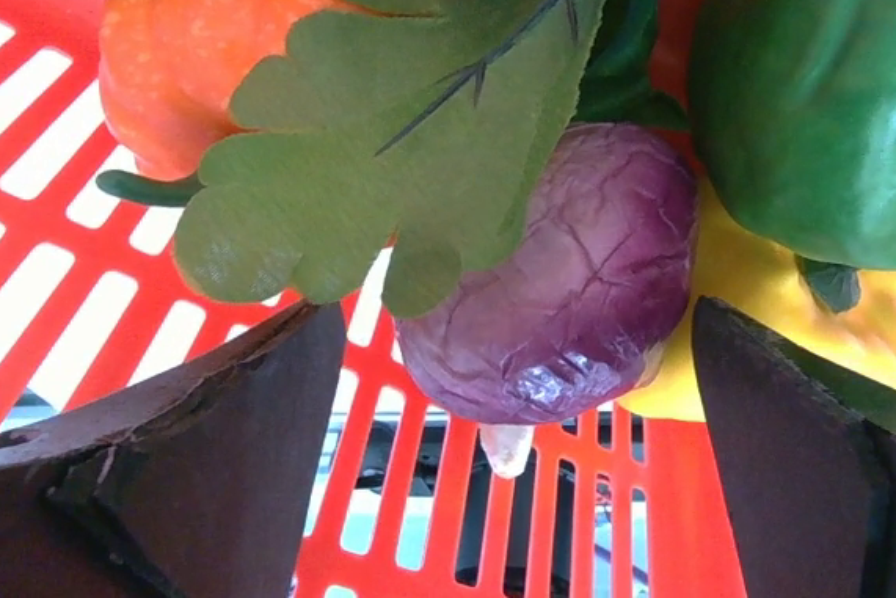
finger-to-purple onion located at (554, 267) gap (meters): 0.033
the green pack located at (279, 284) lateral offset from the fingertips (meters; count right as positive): no green pack in view
